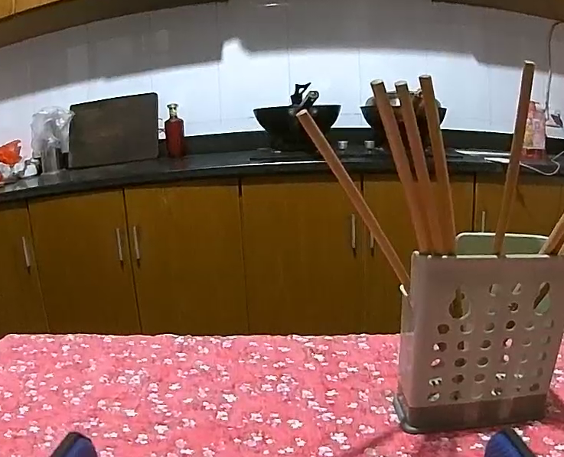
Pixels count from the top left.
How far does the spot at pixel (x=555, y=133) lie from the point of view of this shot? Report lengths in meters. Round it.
approx. 1.93 meters
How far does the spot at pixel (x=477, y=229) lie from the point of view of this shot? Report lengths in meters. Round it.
approx. 1.46 meters
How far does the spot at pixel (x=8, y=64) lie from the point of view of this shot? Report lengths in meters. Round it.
approx. 1.92 meters
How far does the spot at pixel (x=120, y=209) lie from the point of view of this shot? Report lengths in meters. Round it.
approx. 1.46 meters
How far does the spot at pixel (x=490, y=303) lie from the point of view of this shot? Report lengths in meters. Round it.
approx. 0.30 meters
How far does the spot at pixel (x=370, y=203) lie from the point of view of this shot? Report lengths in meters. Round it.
approx. 1.46 meters
